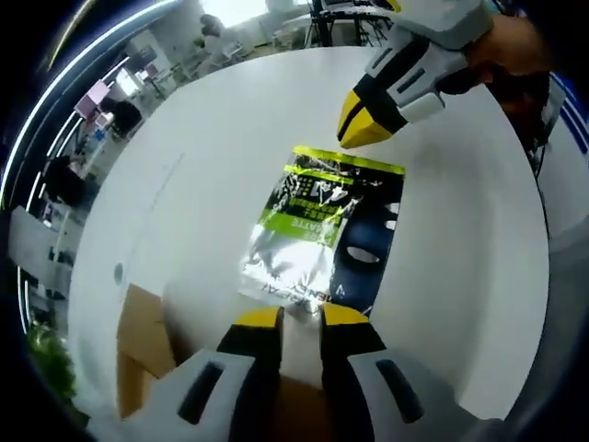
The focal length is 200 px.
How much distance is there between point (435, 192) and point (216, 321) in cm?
23.7

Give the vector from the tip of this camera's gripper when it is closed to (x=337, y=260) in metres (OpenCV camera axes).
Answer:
(0.031, -0.018, 0.025)

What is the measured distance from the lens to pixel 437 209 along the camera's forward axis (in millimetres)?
144

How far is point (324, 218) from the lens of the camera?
0.548 ft

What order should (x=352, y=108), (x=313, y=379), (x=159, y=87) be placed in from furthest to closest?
(x=159, y=87) → (x=352, y=108) → (x=313, y=379)

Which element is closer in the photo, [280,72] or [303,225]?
[303,225]

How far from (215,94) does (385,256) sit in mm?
509

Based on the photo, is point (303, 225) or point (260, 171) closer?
point (303, 225)

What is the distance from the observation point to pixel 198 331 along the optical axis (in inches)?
5.84

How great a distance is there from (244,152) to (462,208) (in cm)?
25.8

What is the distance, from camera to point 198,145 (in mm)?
283

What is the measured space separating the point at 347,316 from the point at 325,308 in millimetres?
13

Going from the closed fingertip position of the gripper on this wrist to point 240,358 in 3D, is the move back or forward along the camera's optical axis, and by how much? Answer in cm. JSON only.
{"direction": "back", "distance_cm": 6.5}

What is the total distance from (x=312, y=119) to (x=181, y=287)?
0.259m

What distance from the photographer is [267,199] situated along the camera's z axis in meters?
0.192

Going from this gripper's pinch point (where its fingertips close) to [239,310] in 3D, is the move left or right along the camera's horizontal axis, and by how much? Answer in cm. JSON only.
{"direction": "left", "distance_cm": 5.2}

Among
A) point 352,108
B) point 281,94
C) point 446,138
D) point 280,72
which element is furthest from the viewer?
point 280,72

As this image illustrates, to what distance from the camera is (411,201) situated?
0.154 metres

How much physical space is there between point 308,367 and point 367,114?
0.200 m

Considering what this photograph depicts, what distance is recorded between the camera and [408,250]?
138 millimetres

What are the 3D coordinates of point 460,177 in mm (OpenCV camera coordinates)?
(165, -44, 149)

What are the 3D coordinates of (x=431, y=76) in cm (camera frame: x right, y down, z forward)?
(7.9, -8.7, 7.5)

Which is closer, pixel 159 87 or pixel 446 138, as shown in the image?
pixel 446 138

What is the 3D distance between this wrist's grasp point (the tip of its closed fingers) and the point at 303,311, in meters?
0.026

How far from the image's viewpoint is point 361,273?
14.0 cm

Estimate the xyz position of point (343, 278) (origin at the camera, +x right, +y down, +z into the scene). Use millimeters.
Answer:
(32, 45, 142)

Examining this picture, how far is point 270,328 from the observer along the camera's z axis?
8.2 centimetres
